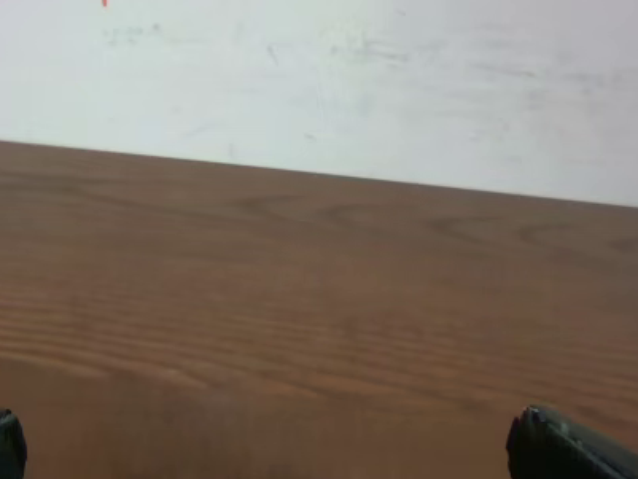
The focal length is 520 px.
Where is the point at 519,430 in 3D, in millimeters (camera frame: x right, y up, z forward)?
(36, -35, 97)

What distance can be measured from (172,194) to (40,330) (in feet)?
0.737

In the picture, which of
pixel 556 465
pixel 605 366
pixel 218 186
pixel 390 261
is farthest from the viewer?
pixel 218 186

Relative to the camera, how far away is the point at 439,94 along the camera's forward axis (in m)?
0.580

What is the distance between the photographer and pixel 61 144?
23.10 inches

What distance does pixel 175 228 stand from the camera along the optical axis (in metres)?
0.467

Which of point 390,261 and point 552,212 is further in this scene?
point 552,212

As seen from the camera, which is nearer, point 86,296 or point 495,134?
point 86,296

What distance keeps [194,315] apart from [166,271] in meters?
0.060

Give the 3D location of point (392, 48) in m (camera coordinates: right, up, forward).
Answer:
(0.075, 0.199, 0.553)

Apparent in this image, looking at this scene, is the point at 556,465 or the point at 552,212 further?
the point at 552,212

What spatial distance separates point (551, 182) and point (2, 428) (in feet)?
2.139

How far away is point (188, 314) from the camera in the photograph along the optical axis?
0.367 metres

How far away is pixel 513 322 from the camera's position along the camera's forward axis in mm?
423

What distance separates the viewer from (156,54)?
21.42 inches

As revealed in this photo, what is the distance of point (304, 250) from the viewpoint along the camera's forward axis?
46.8 cm

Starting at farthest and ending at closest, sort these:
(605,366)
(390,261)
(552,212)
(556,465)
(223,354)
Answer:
(552,212), (390,261), (605,366), (223,354), (556,465)

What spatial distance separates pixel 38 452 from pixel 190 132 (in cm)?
40.9

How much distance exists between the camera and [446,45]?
0.555 meters

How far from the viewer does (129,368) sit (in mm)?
314

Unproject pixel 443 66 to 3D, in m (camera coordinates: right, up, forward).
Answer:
(0.129, 0.183, 0.565)

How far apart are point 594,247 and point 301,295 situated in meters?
0.331

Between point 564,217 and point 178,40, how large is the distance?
468mm
